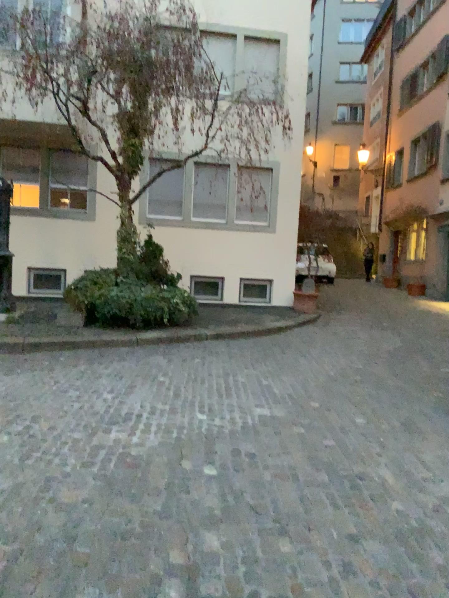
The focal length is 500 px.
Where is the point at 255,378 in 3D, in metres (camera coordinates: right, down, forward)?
(0.31, 0.85, 4.88)

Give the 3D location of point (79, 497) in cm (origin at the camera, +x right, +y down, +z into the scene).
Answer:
(-73, 104, 252)

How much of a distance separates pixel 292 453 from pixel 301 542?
3.39ft

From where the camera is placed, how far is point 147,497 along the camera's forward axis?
2.57m

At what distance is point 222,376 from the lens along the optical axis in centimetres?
496

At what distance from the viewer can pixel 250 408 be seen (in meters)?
4.07

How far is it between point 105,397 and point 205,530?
80.2 inches

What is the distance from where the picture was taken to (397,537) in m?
2.36

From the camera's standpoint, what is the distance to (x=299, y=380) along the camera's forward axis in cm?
486

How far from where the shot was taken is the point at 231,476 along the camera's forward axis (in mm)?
2873

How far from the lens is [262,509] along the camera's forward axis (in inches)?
99.4

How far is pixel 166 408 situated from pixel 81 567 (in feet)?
6.52

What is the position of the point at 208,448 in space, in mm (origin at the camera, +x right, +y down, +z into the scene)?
(-102, 1031, 3271)

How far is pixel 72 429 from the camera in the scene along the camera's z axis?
136 inches

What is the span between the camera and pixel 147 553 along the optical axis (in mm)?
2094

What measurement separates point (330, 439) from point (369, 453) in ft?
1.03
